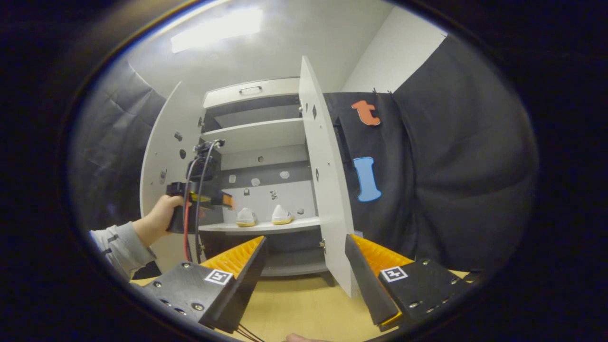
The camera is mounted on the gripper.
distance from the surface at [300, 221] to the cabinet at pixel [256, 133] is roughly 484 mm
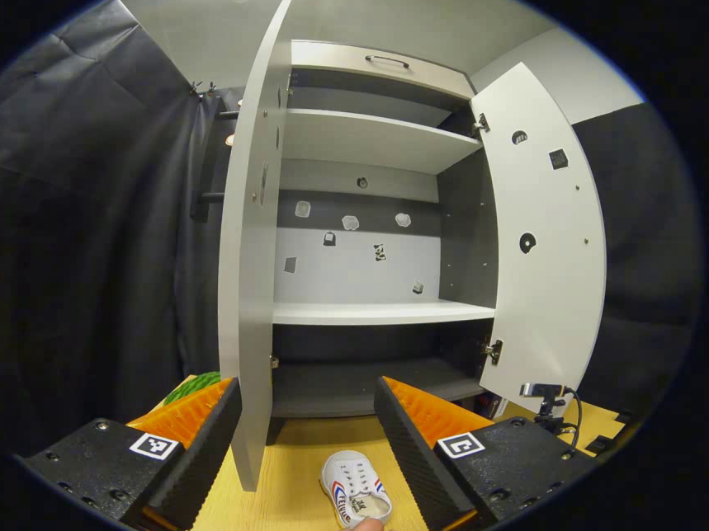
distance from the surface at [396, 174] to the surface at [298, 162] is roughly 283 mm
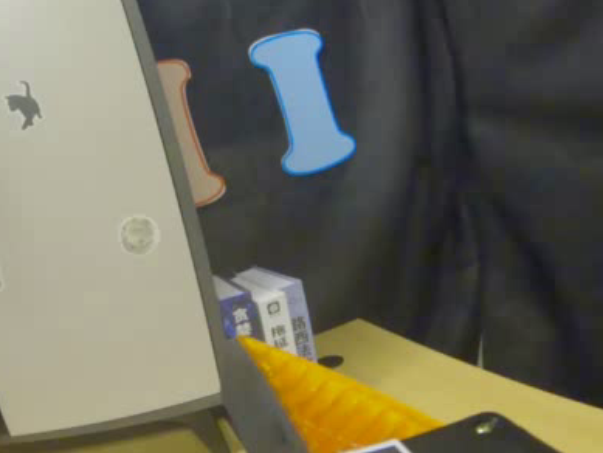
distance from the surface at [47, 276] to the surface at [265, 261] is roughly 582 mm
